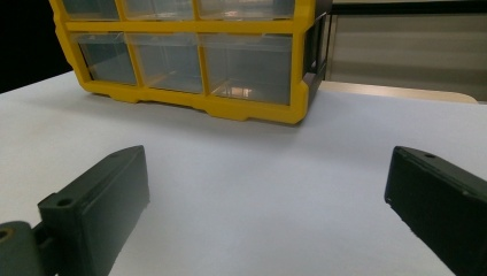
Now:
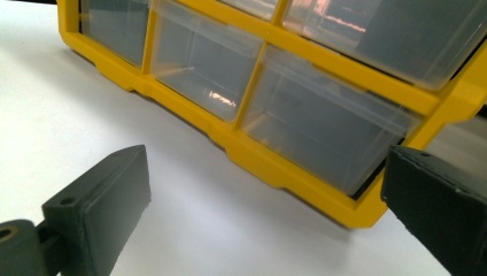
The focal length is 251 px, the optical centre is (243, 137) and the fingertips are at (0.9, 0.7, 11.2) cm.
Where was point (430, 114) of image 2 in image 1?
[292, 31]
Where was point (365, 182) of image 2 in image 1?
[291, 91]
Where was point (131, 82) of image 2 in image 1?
[135, 95]
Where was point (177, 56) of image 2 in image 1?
[159, 68]
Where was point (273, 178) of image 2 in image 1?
[240, 115]
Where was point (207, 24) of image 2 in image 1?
[161, 38]
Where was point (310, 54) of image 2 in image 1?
[224, 28]
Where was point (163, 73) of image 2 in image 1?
[153, 81]
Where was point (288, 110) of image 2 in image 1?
[241, 72]
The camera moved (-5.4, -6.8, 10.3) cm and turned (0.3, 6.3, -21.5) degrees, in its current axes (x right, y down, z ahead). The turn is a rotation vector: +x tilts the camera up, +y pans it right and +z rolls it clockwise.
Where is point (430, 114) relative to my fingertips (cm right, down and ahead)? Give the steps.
Match in image 1: (292, 31)
Lens distortion: small
Corrected for the turn = (292, 31) rotated by (-0.3, -6.3, 21.5) degrees = (298, 55)
Disparity in x = 298 - 430 = -132 px
Pixels from centre = 298 - 243 = 55 px
Depth = (focal length * move right - pixels from centre * move ahead) / disparity = (251 * (-5.4) - 55 * 10.3) / (-132) = (-1355.4 - 566.5) / (-132) = -1921.9 / (-132) = 14.6 cm
Right of the camera = (x - centre x) * depth / focal length = (430 - 243) * 14.6 / 251 = 10.9 cm
Down from the camera = (y - centre y) * depth / focal length = (114 - 137) * 14.6 / 251 = -1.3 cm
Offset = (right, down, depth) - fingertips = (10.9, -1.3, 14.6) - (0.9, 0.7, 11.2) = (10.0, -2.0, 3.4) cm
Between the fingers? no
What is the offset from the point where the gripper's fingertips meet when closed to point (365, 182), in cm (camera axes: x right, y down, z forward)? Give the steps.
Match in image 1: (291, 91)
Lens distortion: small
Corrected for the turn = (291, 91) rotated by (-0.3, -6.3, 21.5) degrees = (276, 108)
Disparity in x = 276 - 365 = -89 px
Pixels from centre = 276 - 243 = 33 px
Depth = (focal length * move right - pixels from centre * move ahead) / disparity = (251 * (-5.4) - 33 * 10.3) / (-89) = (-1355.4 - 339.9) / (-89) = -1695.3 / (-89) = 19.0 cm
Right of the camera = (x - centre x) * depth / focal length = (365 - 243) * 19.0 / 251 = 9.2 cm
Down from the camera = (y - centre y) * depth / focal length = (182 - 137) * 19.0 / 251 = 3.4 cm
Offset = (right, down, depth) - fingertips = (9.2, 3.4, 19.0) - (0.9, 0.7, 11.2) = (8.3, 2.7, 7.8) cm
Between the fingers? no
